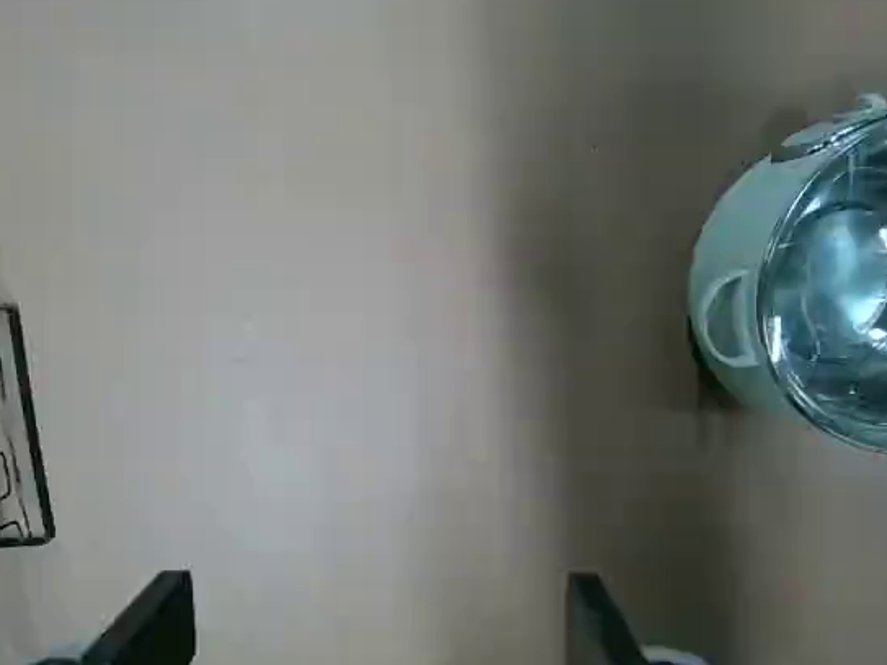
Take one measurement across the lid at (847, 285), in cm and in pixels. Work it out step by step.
Real size ≈ 21.1 cm
Endpoints: (847, 144), (847, 438)
Apparent size = 438 − 144 = 294 px
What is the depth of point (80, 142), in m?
0.550
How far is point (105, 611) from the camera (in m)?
0.626
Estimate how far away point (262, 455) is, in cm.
59.8
